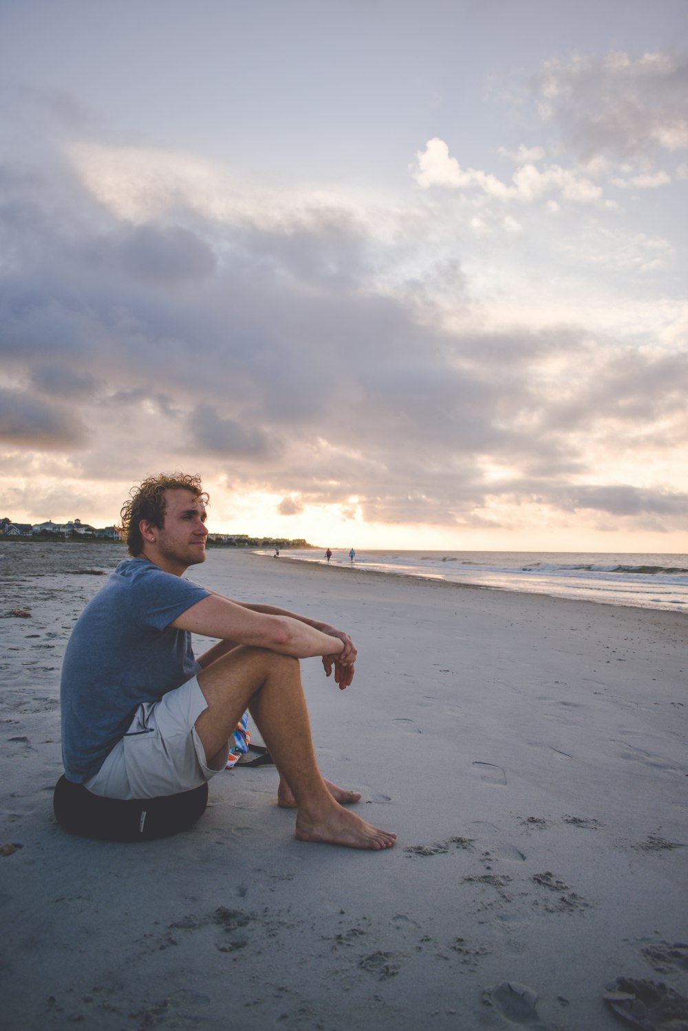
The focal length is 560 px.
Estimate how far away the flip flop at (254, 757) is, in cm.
359.6
